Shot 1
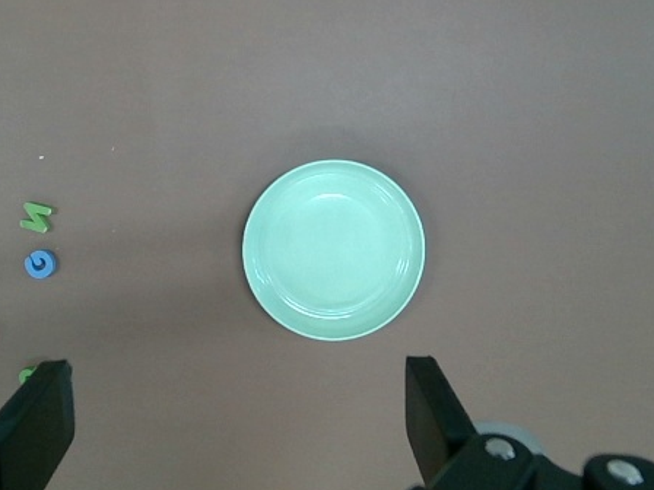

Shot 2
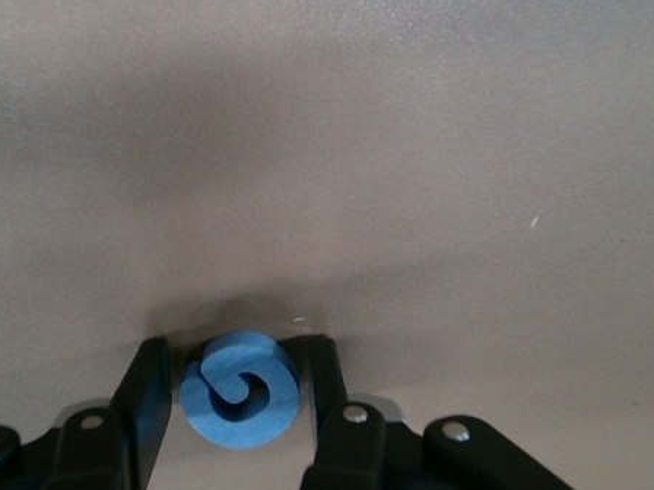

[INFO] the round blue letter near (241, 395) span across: 32 mm
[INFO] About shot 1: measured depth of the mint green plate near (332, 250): 632 mm
